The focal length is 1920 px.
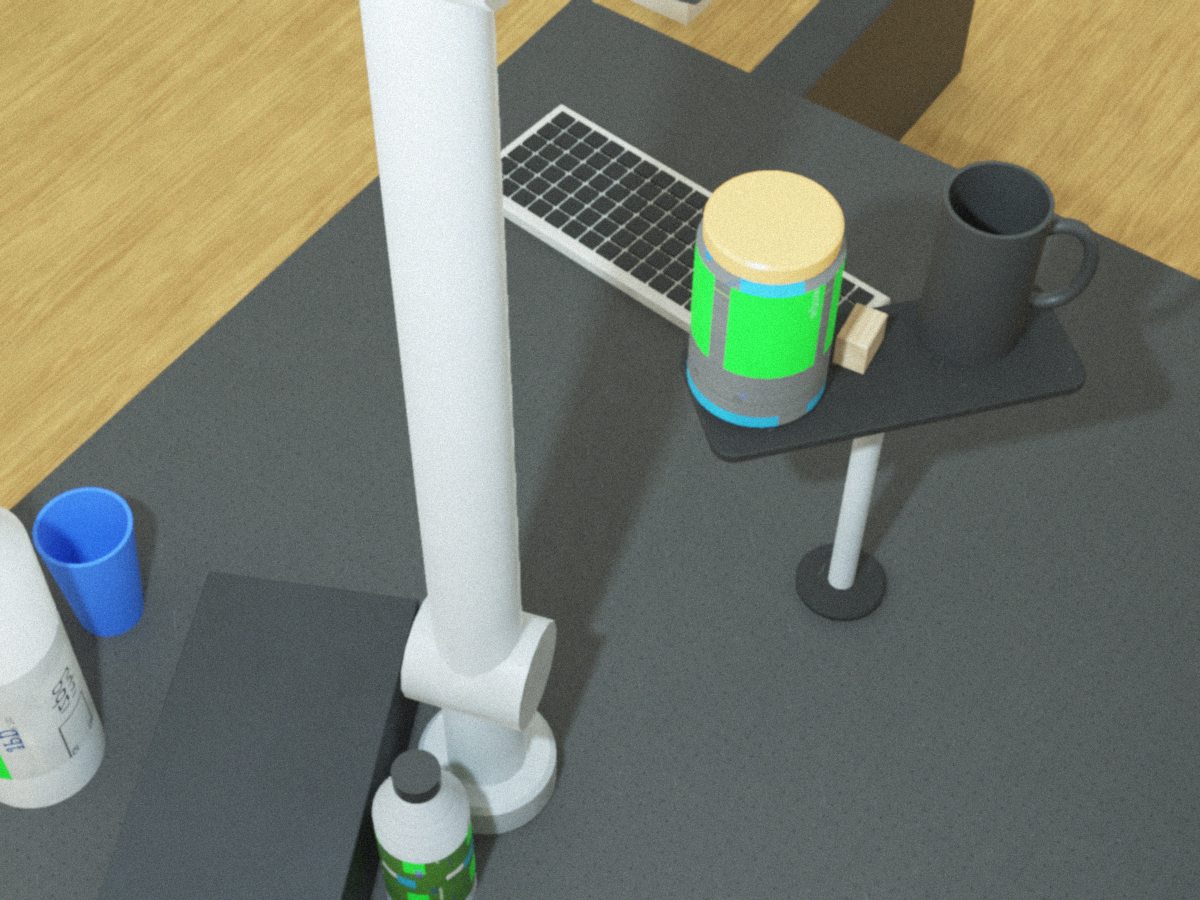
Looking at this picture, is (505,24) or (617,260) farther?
(505,24)

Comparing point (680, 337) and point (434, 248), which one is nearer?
point (434, 248)

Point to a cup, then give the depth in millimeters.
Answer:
(87, 539), 1369 millimeters

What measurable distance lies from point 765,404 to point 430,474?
245 millimetres

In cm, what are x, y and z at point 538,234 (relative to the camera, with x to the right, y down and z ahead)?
(-5.2, -18.2, 162.4)

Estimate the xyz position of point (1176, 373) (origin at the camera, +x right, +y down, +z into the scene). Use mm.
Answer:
(464, -62, 1545)

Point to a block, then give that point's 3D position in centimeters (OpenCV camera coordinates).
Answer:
(860, 338), at (16.2, -6.9, 119.6)

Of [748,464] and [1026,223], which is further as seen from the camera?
[748,464]

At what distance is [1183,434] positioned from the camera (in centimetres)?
150.6

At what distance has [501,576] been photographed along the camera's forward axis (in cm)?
108.9

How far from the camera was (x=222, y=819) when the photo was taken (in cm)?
119.2

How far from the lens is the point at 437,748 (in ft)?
4.232

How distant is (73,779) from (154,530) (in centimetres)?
21.9

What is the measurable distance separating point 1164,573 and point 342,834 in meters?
0.642

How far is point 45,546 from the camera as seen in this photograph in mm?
1328

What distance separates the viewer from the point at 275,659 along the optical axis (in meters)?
1.264

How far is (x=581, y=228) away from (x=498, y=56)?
1313mm

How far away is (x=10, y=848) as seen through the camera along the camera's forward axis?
4.200ft

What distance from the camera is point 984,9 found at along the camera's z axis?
2935 millimetres
